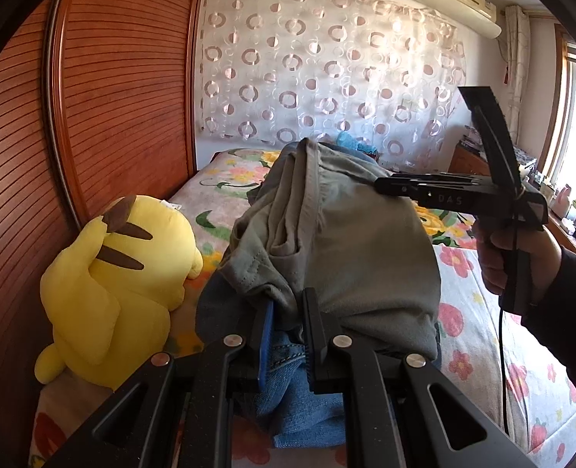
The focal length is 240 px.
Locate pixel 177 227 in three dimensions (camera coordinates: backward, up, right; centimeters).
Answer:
(-42.8, 1.4, -21.2)

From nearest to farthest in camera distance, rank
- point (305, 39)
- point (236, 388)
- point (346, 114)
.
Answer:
point (236, 388), point (305, 39), point (346, 114)

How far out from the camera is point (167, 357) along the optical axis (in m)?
0.064

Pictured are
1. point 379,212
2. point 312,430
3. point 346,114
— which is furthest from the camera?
point 346,114

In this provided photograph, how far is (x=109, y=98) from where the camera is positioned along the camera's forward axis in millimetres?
410

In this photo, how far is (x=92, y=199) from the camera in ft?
1.464

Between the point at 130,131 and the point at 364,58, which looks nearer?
the point at 130,131

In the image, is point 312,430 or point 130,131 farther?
point 130,131

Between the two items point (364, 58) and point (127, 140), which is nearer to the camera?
point (127, 140)

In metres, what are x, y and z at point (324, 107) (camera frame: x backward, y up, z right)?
(-1.634, 0.967, 0.275)

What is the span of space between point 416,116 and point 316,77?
85.0cm

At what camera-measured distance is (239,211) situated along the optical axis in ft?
2.334

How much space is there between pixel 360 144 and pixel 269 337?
6.318 feet

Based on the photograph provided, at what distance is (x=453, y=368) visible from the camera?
156 millimetres

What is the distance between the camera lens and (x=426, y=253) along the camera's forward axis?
0.526ft

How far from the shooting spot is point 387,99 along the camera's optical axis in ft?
5.061

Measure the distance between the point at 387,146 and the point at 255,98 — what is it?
1117mm

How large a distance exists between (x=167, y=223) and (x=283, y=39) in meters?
1.673

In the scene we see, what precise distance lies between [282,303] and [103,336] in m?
0.283

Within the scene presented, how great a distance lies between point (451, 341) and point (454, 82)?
2142 millimetres

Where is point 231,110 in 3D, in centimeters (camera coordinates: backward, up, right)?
(-167.7, 97.5, -44.3)

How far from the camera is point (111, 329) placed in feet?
0.778

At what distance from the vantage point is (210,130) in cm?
177.9
